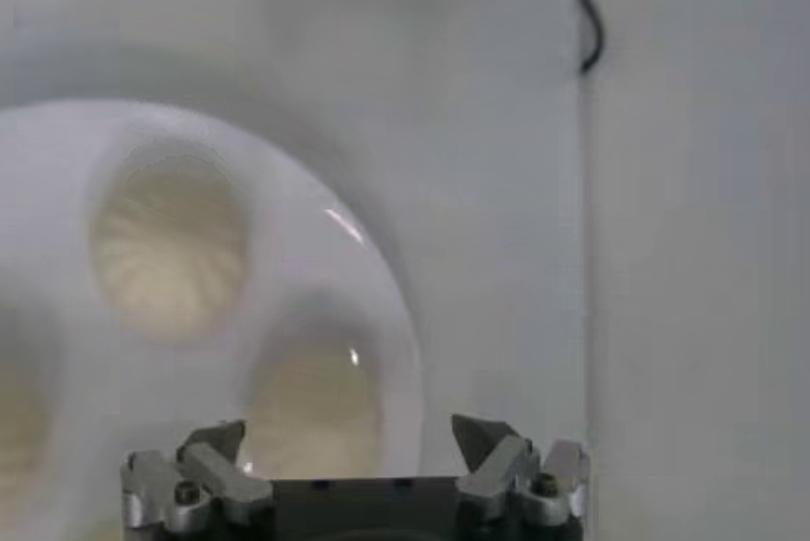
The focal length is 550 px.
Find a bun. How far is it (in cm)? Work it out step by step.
Location: (168, 243)
Edge pixels: (169, 157), (169, 340)
Size in pixels = 340 - 157 = 183 px
True size ≈ 9.8 cm
Distance from the camera = focal length · true size / size in pixels = 550 · 9.8 / 183 = 29.5 cm
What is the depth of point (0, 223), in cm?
26.2
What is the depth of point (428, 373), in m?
0.370
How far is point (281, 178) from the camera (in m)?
0.314
